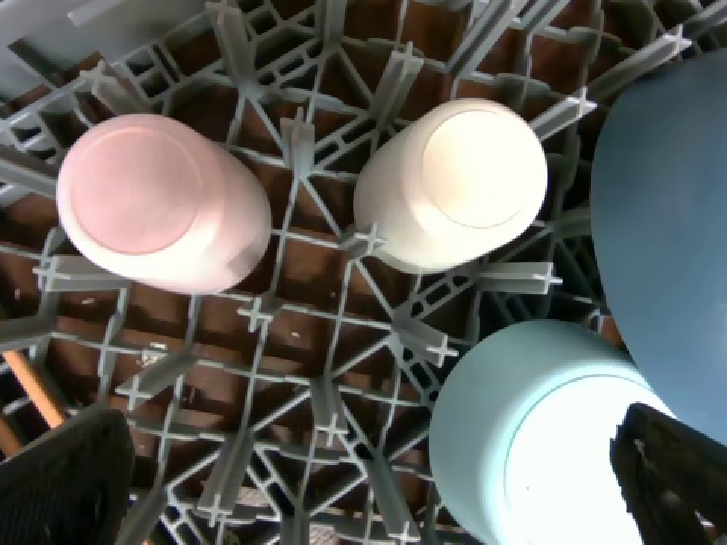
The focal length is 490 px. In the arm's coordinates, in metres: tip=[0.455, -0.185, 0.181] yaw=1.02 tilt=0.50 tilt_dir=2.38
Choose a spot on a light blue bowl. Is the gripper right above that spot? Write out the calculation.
Light blue bowl: at (724, 165)
Going straight down, the gripper lands at: (328, 354)
Gap right in the image ~ 0.146 m
Gap up in the image ~ 0.081 m
Image right, in the arm's axes = (cos(yaw), sin(yaw)) = (cos(1.02), sin(1.02)) = (0.523, 0.852)
Image up, in the arm's axes = (-sin(yaw), cos(yaw)) = (-0.852, 0.523)
Move = gap right * image right + gap up * image up = 0.146 * (0.523, 0.852) + 0.081 * (-0.852, 0.523) = (0.007, 0.167) m
New position = tip + move = (0.455, -0.185) + (0.007, 0.167) = (0.462, -0.018) m
Distance to move = sqrt(0.007**2 + 0.167**2) = 0.167 m
Lined up (within 0.02 m)? 0.167 >= 0.02, so no
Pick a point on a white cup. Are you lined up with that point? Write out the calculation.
White cup: at (162, 203)
Going straight down, the gripper lands at: (328, 354)
Gap right in the image ~ -0.061 m
Gap up in the image ~ 0.061 m
Image right, in the arm's axes = (cos(yaw), sin(yaw)) = (cos(1.02), sin(1.02)) = (0.523, 0.852)
Image up, in the arm's axes = (-sin(yaw), cos(yaw)) = (-0.852, 0.523)
Move = gap right * image right + gap up * image up = -0.061 * (0.523, 0.852) + 0.061 * (-0.852, 0.523) = (-0.084, -0.020) m
New position = tip + move = (0.455, -0.185) + (-0.084, -0.020) = (0.371, -0.205) m
Distance to move = sqrt((-0.084)**2 + (-0.020)**2) = 0.086 m
Lined up (within 0.02 m)? 0.086 >= 0.02, so no
